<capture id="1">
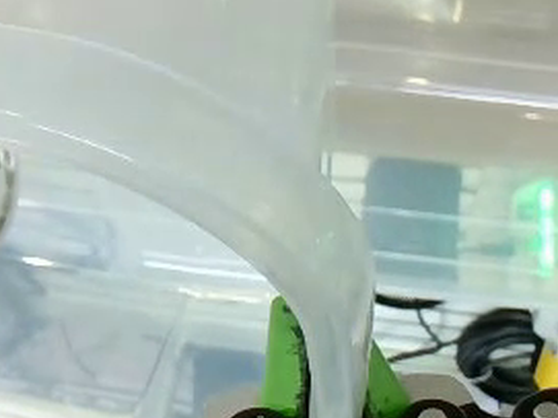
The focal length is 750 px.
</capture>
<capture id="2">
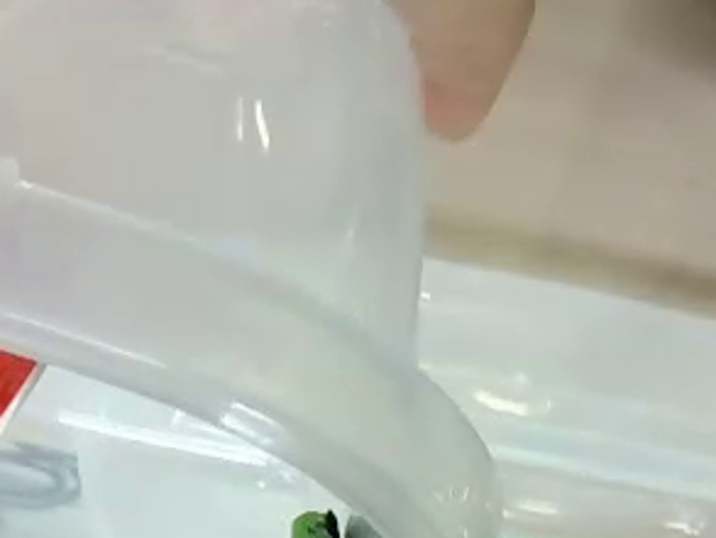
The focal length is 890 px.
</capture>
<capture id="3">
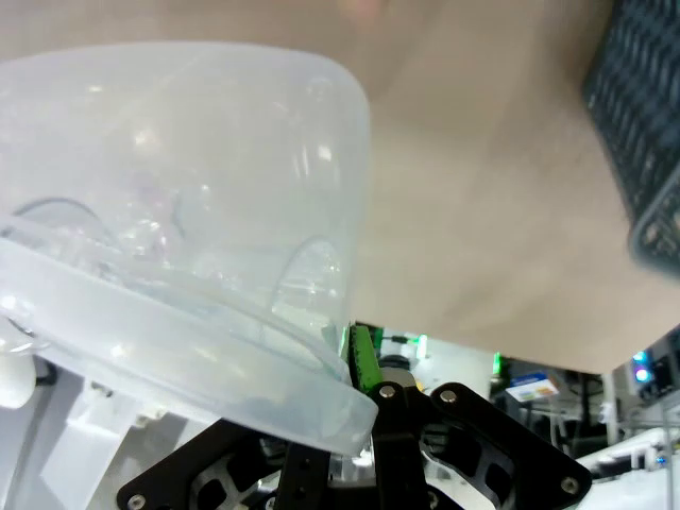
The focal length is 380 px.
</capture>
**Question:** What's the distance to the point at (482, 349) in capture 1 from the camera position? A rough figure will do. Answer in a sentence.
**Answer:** Along the camera's viewing axis, the point at (482, 349) in capture 1 is 753 mm out.

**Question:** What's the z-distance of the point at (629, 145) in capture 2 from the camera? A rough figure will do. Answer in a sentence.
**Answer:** The camera sees the point at (629, 145) in capture 2 at a depth of 299 mm.

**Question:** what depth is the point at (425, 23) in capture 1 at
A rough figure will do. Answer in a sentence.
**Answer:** The point at (425, 23) in capture 1 sits 321 mm from the camera.

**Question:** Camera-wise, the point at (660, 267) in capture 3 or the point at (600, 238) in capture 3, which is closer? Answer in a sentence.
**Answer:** Weighing the point at (660, 267) in capture 3 against the point at (600, 238) in capture 3 for camera distance, the nearer is the point at (660, 267) in capture 3.

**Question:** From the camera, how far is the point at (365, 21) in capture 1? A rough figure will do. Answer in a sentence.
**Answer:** Looking through the camera, the point at (365, 21) in capture 1 is about 327 mm away.

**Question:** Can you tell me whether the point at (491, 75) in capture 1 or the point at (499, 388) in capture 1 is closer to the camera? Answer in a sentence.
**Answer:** In the depth comparison of the point at (491, 75) in capture 1 and the point at (499, 388) in capture 1, the closer one is the point at (491, 75) in capture 1.

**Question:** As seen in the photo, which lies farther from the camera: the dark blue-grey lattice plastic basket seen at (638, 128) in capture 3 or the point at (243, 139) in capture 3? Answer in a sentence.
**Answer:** Of the dark blue-grey lattice plastic basket seen at (638, 128) in capture 3 and the point at (243, 139) in capture 3, the more remote from the camera is the point at (243, 139) in capture 3.

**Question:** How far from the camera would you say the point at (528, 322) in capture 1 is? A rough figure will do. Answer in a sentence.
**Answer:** The depth of the point at (528, 322) in capture 1 is 702 mm.

